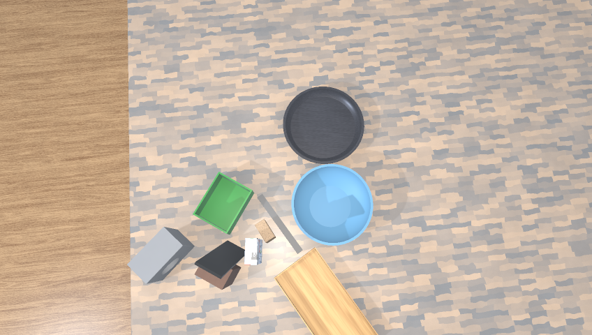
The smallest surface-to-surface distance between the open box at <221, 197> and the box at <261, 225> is 3.6 cm.
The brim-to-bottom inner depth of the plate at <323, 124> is 1.5 cm.
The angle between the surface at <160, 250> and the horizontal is 0°.
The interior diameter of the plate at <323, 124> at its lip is 14.3 cm.
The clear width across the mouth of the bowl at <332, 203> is 13.2 cm.
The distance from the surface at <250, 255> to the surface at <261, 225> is 6.4 cm.
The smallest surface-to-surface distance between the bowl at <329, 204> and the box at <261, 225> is 4.2 cm.
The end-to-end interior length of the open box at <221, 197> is 8.0 cm.
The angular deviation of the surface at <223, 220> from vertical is 90°.
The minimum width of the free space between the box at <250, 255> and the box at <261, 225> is 0.4 cm.
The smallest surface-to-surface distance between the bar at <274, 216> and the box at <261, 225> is 1.2 cm.
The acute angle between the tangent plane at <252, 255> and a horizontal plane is 0°.
